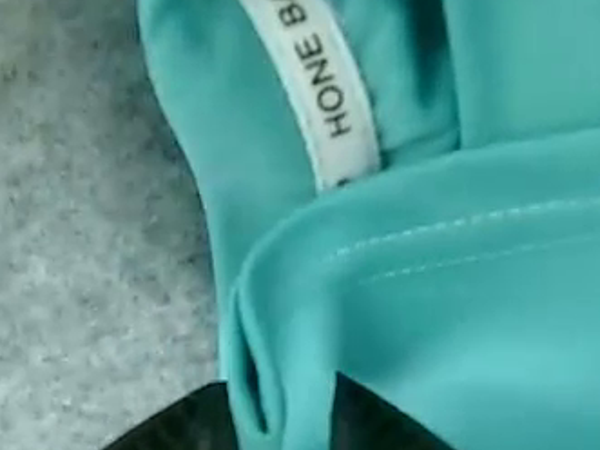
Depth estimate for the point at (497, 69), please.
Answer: 4.8 in
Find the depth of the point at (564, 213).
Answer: 5.0 in
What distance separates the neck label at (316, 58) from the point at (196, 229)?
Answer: 1.4 in
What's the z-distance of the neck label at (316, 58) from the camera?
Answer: 4.7 in
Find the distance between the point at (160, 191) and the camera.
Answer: 5.4 in
